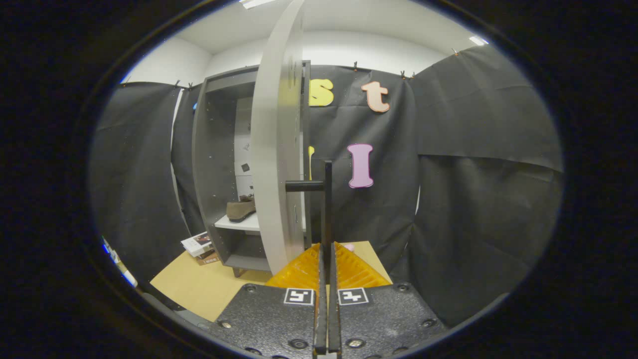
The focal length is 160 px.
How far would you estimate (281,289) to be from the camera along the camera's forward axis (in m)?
0.061

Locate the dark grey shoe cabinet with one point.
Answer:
(219,149)

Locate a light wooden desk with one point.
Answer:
(209,289)

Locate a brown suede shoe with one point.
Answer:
[241, 208]

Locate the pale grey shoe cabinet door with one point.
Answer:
(277,149)
